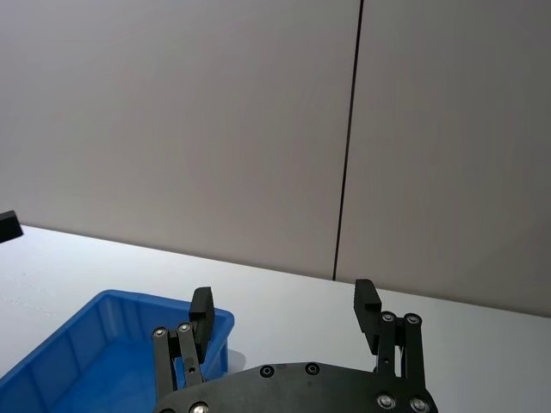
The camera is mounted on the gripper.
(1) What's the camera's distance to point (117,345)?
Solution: The camera is separated from point (117,345) by 431 mm.
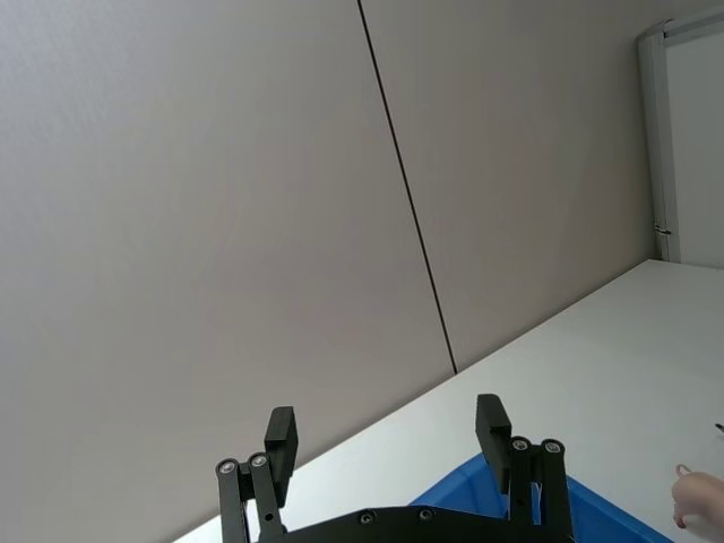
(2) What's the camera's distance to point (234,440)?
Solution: The camera is separated from point (234,440) by 486 mm.
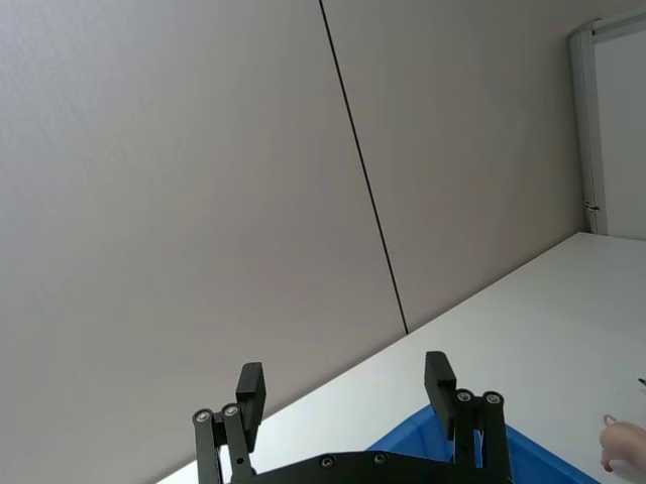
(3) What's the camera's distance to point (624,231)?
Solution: The camera is separated from point (624,231) by 677 mm.
